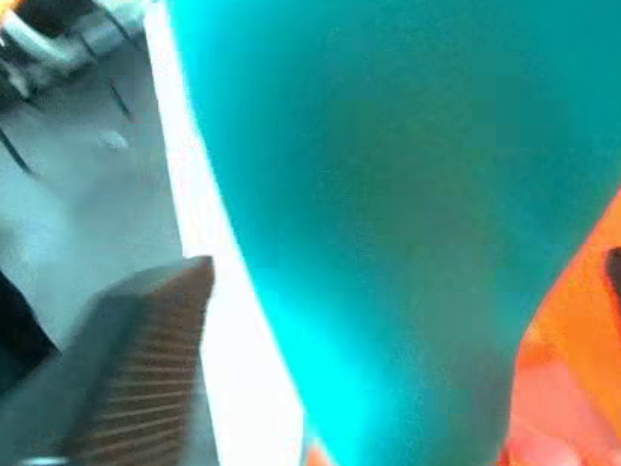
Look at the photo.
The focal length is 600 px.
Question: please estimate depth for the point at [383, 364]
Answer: About 90 mm.

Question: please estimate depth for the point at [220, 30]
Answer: About 65 mm.

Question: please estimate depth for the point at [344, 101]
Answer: About 67 mm.

